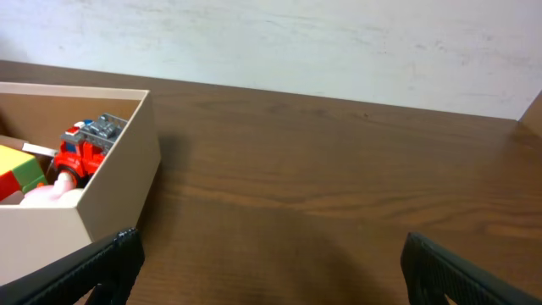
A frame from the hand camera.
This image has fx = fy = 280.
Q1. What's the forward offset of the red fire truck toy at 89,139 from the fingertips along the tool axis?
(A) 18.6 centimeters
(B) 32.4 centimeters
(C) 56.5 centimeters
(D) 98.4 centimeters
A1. A

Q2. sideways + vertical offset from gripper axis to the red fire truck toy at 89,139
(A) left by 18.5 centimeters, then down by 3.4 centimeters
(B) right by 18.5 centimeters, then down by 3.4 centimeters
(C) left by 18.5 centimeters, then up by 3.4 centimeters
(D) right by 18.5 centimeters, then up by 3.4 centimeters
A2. A

